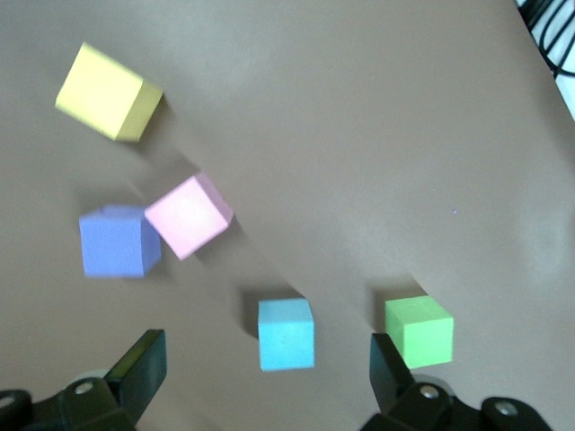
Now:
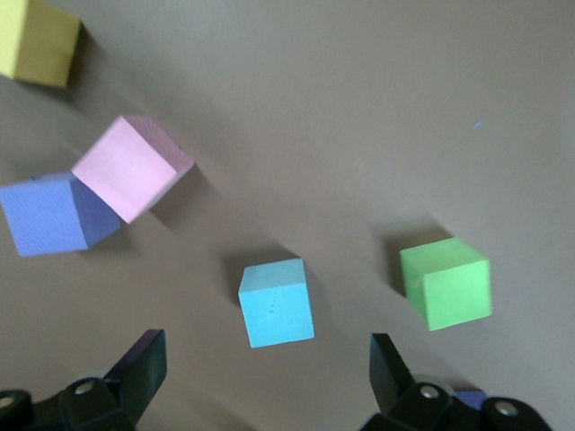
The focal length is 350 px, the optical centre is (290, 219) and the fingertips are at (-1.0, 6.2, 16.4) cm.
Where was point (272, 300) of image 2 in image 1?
[284, 332]
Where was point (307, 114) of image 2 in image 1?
[328, 186]
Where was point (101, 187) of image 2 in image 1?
[165, 229]
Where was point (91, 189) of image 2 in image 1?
[155, 229]
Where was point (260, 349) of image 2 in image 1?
[268, 373]
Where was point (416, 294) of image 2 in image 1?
[395, 338]
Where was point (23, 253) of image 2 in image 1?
[88, 274]
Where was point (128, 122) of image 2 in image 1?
[197, 182]
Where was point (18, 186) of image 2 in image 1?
[98, 219]
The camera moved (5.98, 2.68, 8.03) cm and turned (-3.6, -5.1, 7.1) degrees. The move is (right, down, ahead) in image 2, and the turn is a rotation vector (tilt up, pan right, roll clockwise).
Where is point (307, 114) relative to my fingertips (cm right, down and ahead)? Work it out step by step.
Match in image 1: (328, 186)
Lens distortion: small
With the camera's turn undone = (328, 186) rotated by (3.6, 5.1, -7.1) degrees = (354, 157)
Shift in x = 354 − 307 = 47 px
Pixels from centre = 354 − 290 = 64 px
Depth = (focal length × move right − pixels from centre × move ahead) / shift = (350 × 5.98 − 64 × 8.03) / 47 = (2093 − 513.92) / 47 = 1579.08 / 47 = 33.6 cm
Right of the camera = (x − centre x) × depth / focal length = (307 − 290) × 33.6 / 350 = 1.6 cm
Down from the camera = (y − centre y) × depth / focal length = (114 − 219) × 33.6 / 350 = -10.1 cm
From the fingertips = (right, down, depth) − fingertips = (1.6, -10.1, 33.6) − (-1.0, 6.2, 16.4) = (2.6, -16.3, 17.2) cm
If I closed now, would that point be between the fingertips? no
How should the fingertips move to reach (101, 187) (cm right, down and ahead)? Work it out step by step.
Match in image 1: (165, 229)
Lens distortion: small
With the camera's turn undone = (165, 229) rotated by (3.6, 5.1, -7.1) degrees = (200, 220)
Shift in x = 200 − 101 = 99 px
Pixels from centre = 200 − 290 = -90 px
Depth = (focal length × move right − pixels from centre × move ahead) / shift = (350 × 5.98 − (-90) × 8.03) / 99 = (2093 − (-722.7)) / 99 = 2815.7 / 99 = 28.4 cm
Right of the camera ≈ -15.5 cm
Down from the camera ≈ -2.6 cm
From the fingertips = (right, down, depth) − fingertips = (-15.5, -2.6, 28.4) − (-1.0, 6.2, 16.4) = (-14.5, -8.8, 12.0) cm
If I closed now, would that point be between the fingertips? no
